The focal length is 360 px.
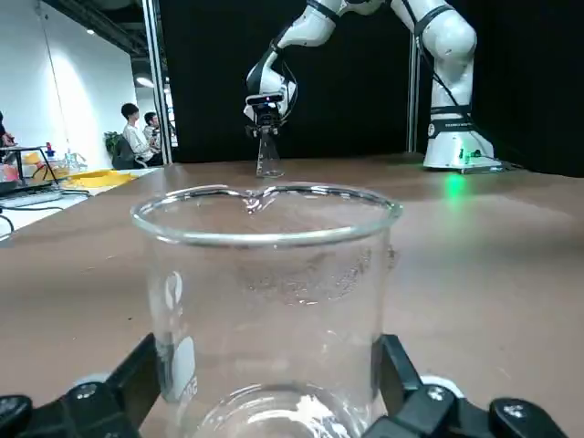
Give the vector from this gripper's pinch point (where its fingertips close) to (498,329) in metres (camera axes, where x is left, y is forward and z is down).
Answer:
(-0.154, 0.094, 0.025)

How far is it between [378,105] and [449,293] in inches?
60.54

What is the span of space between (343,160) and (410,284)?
1.188m

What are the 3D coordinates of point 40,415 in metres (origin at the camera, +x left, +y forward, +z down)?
(0.069, 0.095, 0.052)

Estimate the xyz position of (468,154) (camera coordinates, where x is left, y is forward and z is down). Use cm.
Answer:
(-50.3, 101.2, -20.0)

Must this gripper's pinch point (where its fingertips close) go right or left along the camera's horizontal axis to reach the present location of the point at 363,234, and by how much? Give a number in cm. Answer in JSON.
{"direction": "right", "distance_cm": 3.3}

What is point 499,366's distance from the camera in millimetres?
212

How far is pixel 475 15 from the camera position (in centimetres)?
110.3

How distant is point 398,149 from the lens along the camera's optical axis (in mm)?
1751

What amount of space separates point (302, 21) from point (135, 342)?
1.046 meters

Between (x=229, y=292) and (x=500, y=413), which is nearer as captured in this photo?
(x=500, y=413)

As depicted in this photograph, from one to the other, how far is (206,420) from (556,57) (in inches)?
44.11

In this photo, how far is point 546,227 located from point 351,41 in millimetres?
1400

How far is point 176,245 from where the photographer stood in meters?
0.117

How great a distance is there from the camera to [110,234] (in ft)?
1.785

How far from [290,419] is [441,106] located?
1.060 m

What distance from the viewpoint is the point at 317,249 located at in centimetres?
11.7

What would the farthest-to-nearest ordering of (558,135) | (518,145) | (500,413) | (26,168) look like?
(26,168), (518,145), (558,135), (500,413)

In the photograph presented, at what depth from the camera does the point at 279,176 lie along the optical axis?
42.29 inches

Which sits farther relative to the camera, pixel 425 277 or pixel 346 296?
pixel 425 277

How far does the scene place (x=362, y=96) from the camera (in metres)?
1.667

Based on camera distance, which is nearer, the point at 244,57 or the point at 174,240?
the point at 174,240

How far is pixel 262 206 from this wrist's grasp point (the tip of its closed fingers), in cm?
7.0

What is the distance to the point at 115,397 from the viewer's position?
0.103 meters

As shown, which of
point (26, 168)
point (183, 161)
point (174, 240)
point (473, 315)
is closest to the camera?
point (174, 240)

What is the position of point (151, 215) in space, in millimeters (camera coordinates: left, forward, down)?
(64, 157, -4)

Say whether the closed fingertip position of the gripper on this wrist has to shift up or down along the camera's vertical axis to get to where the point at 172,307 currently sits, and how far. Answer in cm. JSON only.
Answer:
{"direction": "up", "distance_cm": 2.1}
